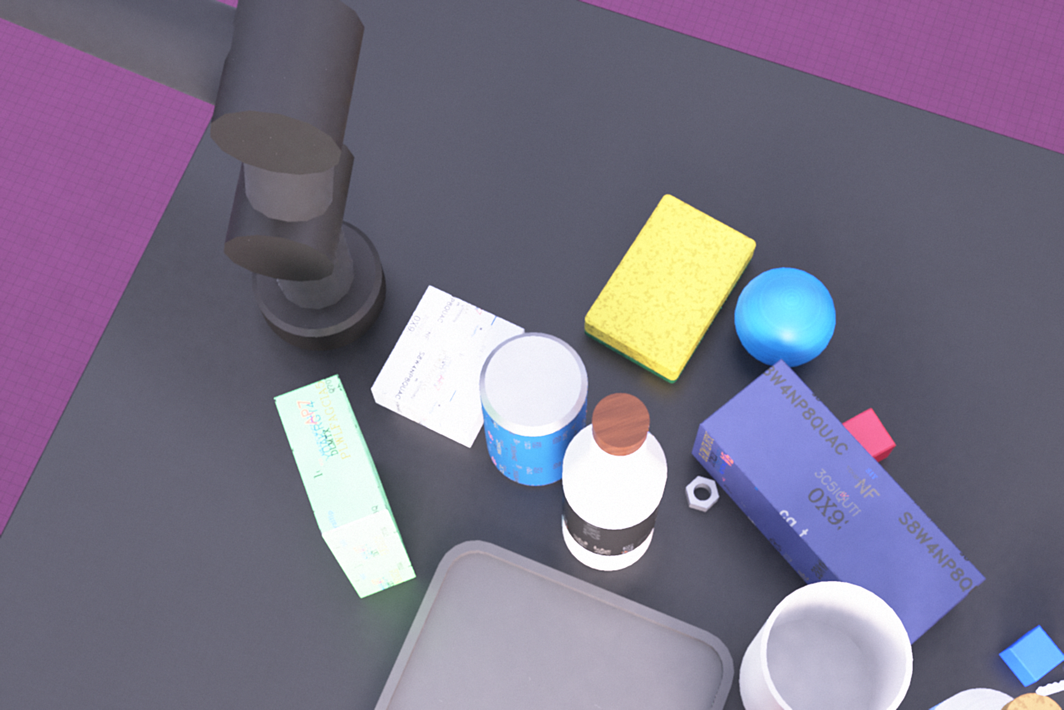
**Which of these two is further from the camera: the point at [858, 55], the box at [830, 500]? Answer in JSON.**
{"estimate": "point at [858, 55]"}

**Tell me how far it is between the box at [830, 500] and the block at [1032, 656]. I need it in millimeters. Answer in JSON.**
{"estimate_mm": 161}

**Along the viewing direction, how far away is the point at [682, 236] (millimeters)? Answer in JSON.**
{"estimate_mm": 1064}

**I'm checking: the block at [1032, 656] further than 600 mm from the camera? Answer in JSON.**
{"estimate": true}

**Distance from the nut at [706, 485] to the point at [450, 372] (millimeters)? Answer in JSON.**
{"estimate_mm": 186}

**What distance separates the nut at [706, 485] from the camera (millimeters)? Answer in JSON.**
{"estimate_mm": 1024}

